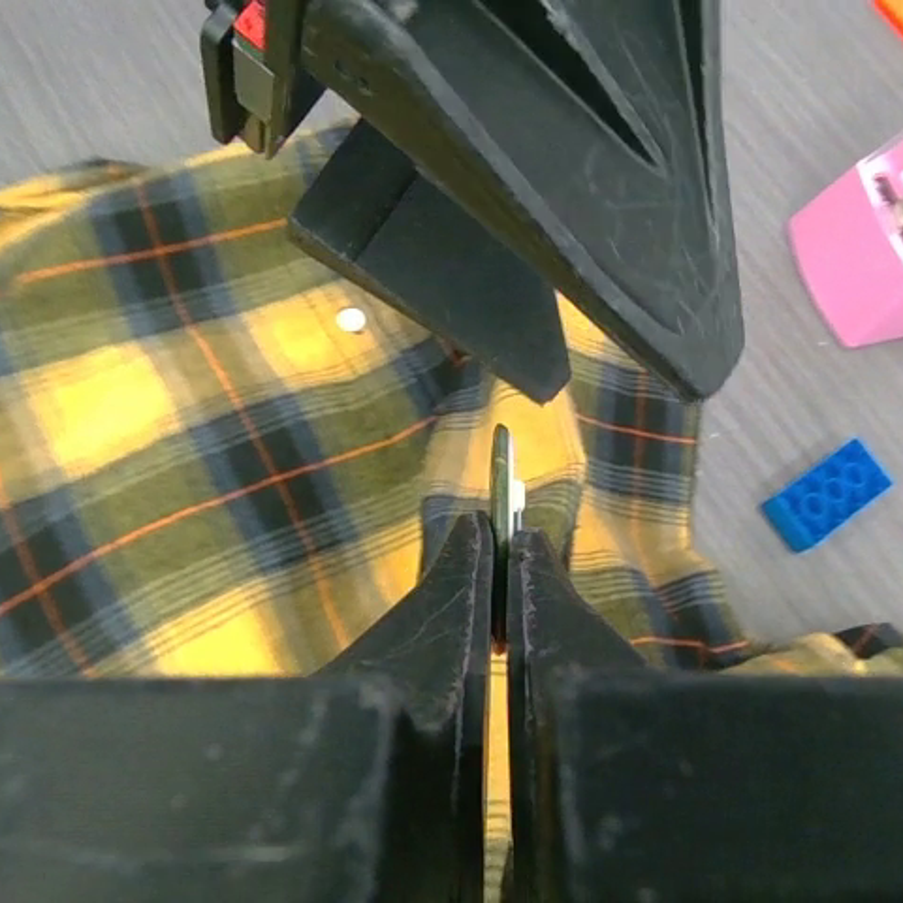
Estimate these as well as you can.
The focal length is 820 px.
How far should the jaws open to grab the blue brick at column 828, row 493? 3 cm.
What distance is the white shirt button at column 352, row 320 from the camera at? 41 cm.
